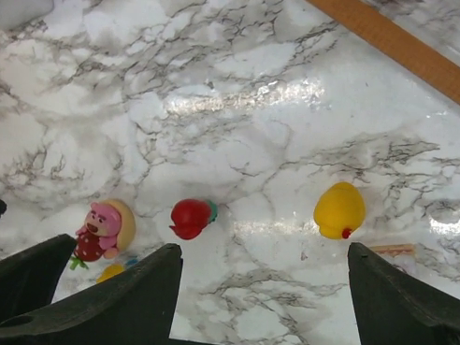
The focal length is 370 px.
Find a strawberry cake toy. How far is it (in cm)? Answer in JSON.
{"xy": [106, 235], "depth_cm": 37.7}
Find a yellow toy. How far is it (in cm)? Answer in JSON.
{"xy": [338, 214], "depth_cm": 28.1}
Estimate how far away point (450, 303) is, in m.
0.083
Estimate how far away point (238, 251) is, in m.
0.374
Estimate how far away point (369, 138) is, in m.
0.312
